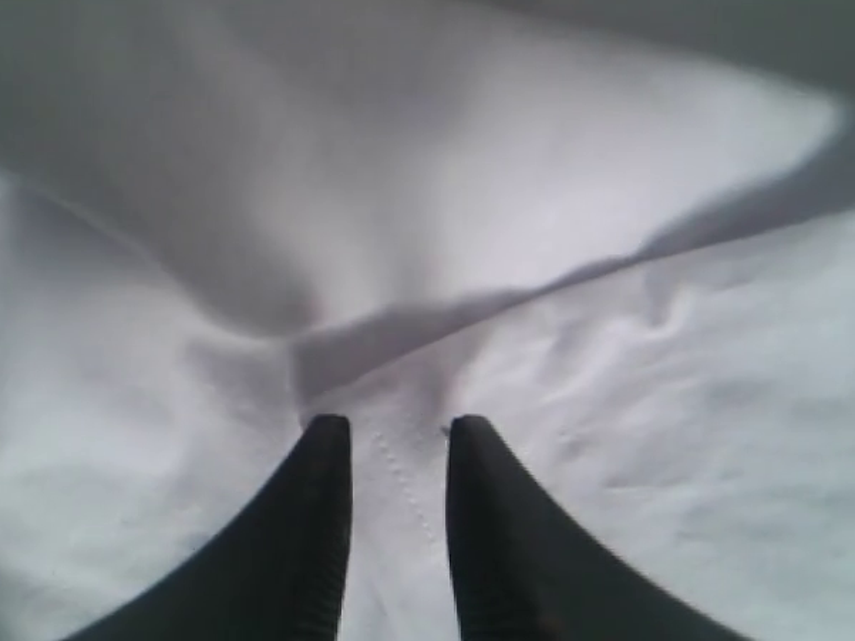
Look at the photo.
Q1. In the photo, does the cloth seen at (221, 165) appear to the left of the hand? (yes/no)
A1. yes

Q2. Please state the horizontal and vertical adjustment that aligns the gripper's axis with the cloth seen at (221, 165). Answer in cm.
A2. left by 3.0 centimeters, up by 4.7 centimeters

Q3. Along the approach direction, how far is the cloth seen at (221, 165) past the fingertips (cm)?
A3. 1.9 centimeters

